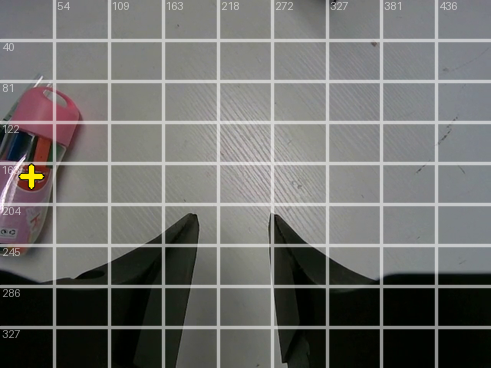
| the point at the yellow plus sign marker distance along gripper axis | 7 centimetres |
